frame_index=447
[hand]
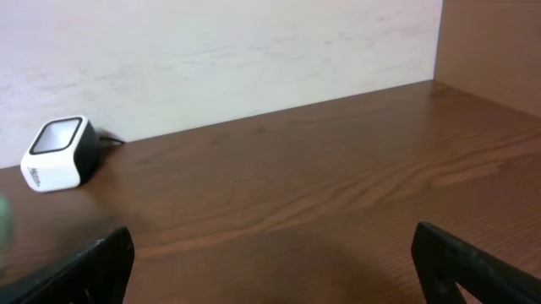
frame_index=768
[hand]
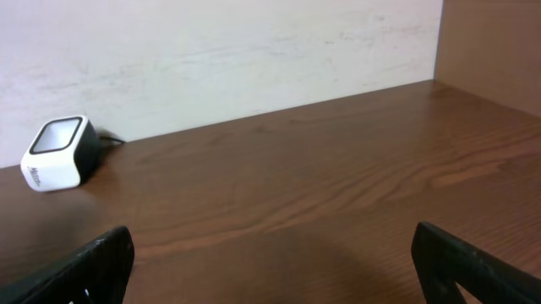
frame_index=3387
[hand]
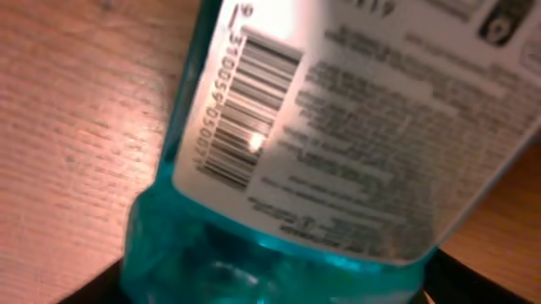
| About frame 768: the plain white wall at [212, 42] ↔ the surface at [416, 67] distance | 0.451 m |
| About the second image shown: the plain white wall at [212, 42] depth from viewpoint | 0.516 m |
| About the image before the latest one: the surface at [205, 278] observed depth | 0.273 m |
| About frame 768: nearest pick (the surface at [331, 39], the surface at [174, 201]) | The surface at [174, 201] |
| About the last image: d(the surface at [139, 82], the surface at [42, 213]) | 0.060 m |
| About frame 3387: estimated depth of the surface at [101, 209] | 0.091 m |
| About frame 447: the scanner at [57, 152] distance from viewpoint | 0.433 m |
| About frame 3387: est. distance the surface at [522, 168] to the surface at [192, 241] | 0.104 m |
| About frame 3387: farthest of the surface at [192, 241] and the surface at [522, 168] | The surface at [522, 168] |
